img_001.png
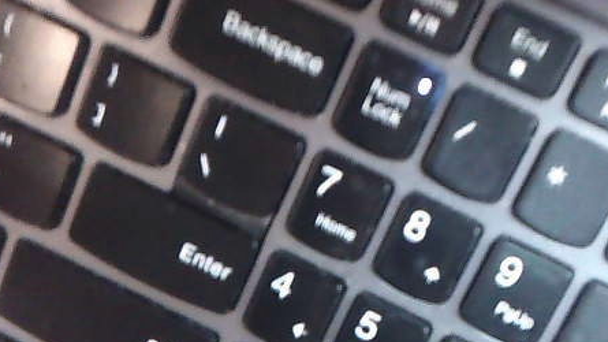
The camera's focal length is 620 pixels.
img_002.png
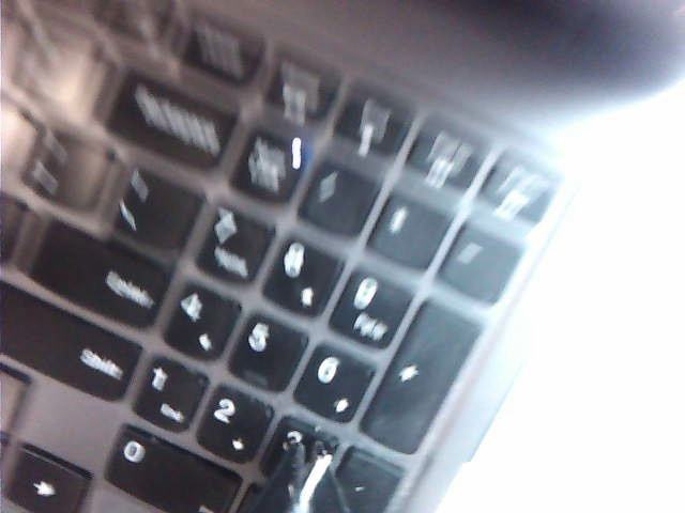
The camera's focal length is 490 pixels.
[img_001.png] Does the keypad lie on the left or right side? Right
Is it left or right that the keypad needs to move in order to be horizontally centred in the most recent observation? Right
